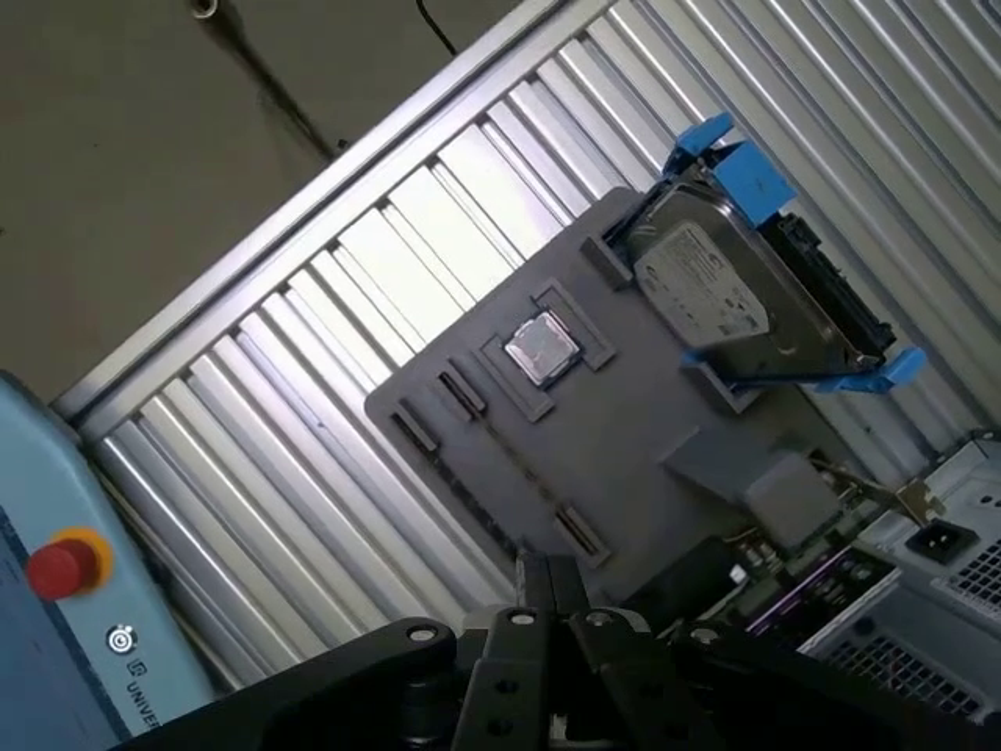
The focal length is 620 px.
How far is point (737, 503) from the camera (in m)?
0.248
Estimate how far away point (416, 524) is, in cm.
37.5
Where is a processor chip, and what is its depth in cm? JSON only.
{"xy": [543, 351], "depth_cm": 35.6}
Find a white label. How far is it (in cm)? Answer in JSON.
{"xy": [685, 277], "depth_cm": 29.2}
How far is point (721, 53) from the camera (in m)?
0.373
